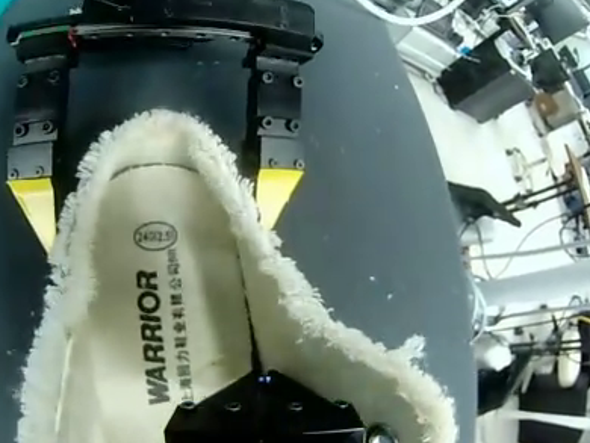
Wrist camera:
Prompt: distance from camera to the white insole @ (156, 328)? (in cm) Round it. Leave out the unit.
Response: 11

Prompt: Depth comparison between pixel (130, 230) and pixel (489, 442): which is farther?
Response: pixel (489, 442)

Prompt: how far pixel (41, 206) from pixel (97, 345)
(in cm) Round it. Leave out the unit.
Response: 6

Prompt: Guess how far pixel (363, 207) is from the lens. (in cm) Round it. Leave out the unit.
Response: 21

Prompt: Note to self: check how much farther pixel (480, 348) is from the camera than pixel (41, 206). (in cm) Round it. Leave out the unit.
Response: 80

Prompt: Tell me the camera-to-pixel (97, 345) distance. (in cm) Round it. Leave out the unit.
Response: 9

